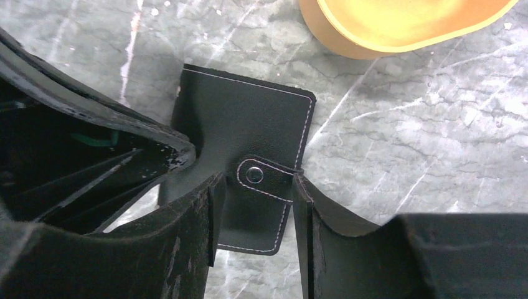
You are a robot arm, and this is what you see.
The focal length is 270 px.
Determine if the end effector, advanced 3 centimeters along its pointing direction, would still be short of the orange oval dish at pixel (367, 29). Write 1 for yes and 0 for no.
1
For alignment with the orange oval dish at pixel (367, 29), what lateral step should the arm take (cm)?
6.2 centimeters right
